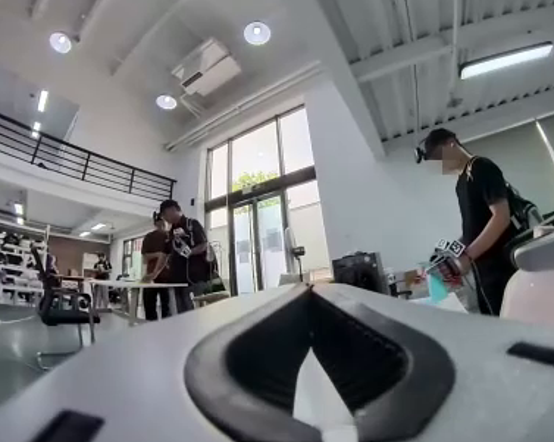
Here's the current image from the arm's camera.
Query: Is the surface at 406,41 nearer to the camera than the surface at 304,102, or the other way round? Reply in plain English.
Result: Of the surface at 304,102 and the surface at 406,41, the camera is closer to the surface at 406,41.
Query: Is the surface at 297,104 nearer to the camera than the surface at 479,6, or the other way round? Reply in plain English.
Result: Of the surface at 479,6 and the surface at 297,104, the camera is closer to the surface at 479,6.
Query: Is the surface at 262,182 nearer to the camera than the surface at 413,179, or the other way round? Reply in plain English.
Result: Of the surface at 413,179 and the surface at 262,182, the camera is closer to the surface at 413,179.
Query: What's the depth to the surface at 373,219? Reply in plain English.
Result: The surface at 373,219 has a depth from the camera of 3.49 meters.
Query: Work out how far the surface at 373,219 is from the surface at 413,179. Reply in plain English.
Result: A straight line from the surface at 373,219 to the surface at 413,179 would be 0.95 meters long.
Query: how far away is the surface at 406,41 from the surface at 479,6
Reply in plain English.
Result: A straight line from the surface at 479,6 to the surface at 406,41 would be 0.82 meters long.
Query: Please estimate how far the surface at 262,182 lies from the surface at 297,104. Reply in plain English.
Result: The segment joining the surface at 262,182 and the surface at 297,104 has a length of 2.17 meters.
